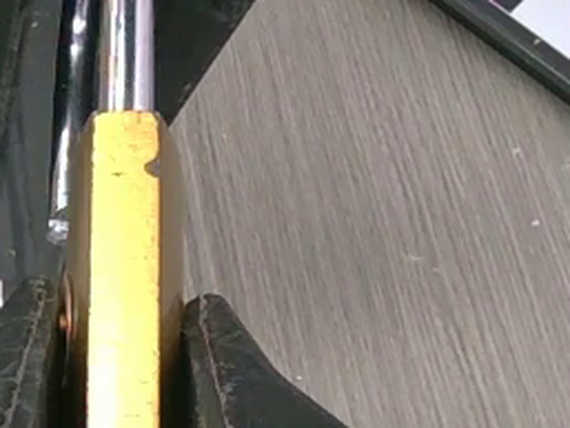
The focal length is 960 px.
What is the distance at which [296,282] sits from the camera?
0.415 m

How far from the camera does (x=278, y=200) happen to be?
42.9cm

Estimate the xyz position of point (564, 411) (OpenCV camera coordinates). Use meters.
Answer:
(0.109, 0.078, 0.403)

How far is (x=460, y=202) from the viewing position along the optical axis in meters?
0.435

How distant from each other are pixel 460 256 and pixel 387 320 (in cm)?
4.4

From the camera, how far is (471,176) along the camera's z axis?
44.0 centimetres

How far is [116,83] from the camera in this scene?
0.417 feet

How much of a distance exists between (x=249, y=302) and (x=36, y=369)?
1.011 feet

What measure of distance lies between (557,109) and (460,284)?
0.099m

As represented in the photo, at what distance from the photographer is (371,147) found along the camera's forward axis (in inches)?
17.39

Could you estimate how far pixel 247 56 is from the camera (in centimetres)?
45.6

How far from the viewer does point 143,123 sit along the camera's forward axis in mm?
119

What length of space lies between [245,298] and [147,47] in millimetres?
284

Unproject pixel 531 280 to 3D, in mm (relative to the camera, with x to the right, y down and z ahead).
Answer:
(101, 28, 423)

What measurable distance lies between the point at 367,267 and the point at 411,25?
0.409 feet

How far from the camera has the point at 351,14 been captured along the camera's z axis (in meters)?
0.469

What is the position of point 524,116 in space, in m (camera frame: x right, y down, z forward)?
(0.106, -0.045, 0.453)

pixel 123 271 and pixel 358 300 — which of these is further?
pixel 358 300

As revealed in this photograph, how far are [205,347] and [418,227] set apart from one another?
1.062 ft
